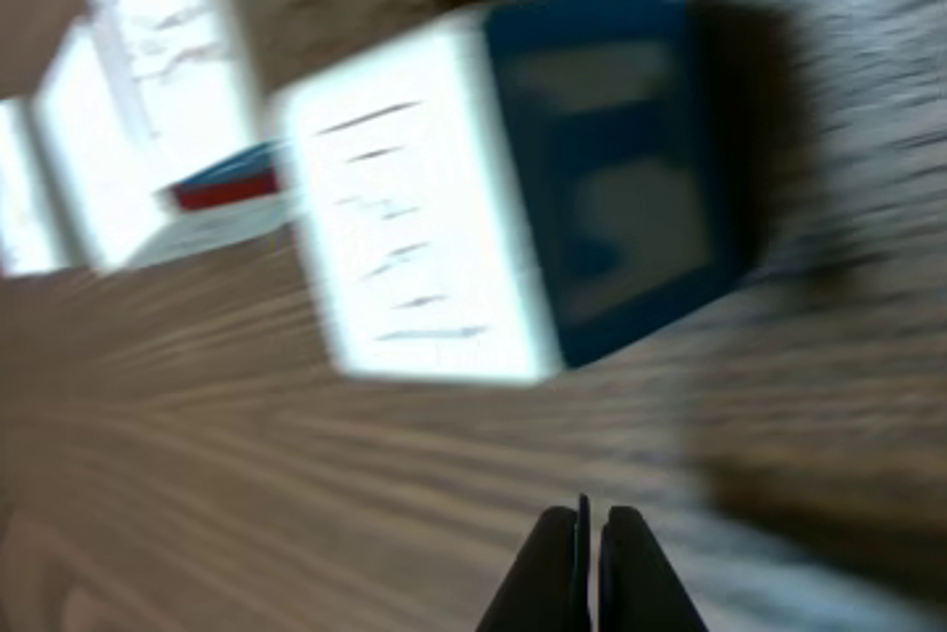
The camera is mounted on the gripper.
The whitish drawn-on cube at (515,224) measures 0.029 metres across.
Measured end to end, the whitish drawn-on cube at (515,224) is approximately 0.042 metres.
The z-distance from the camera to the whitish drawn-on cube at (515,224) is 0.067 metres.
